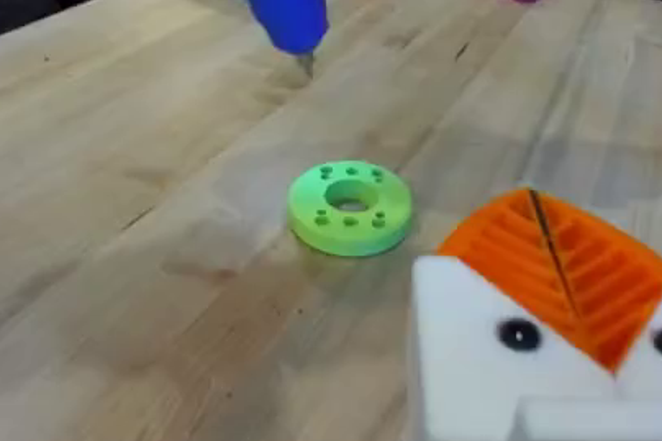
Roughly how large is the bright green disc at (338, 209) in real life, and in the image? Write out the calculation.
Physical span ≈ 8.4 cm
Opposite edges: (289, 209), (410, 209)
Apparent span = 410 - 289 = 121 px
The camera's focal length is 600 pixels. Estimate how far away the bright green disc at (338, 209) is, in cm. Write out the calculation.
Depth = focal length · physical span / apparent span = 600 · 8.4 / 121 = 41.7 cm
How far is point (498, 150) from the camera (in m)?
0.53
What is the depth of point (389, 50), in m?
0.67
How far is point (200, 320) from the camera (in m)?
0.35
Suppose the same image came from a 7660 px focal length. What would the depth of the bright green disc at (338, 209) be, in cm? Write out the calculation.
Depth = focal length · physical span / apparent span = 7660 · 8.4 / 121 = 531.8 cm
